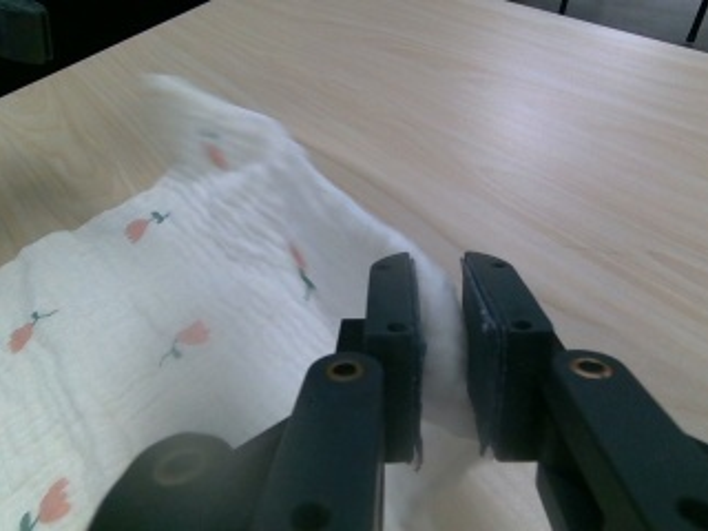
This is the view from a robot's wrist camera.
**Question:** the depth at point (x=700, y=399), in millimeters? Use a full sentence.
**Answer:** The range from the camera to point (x=700, y=399) is 166 mm.

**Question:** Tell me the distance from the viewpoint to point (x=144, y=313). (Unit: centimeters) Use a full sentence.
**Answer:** Point (x=144, y=313) is at a depth of 25.2 cm.

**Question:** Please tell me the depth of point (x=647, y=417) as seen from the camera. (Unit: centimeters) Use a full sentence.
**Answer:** The range from the camera to point (x=647, y=417) is 5.4 cm.

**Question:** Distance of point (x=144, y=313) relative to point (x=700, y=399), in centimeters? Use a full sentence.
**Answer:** Going straight from point (x=700, y=399) to point (x=144, y=313) covers 25.0 cm.

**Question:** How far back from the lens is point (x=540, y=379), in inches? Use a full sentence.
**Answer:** Measured from the camera, point (x=540, y=379) is 2.8 in away.

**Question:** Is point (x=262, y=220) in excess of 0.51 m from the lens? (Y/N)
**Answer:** N

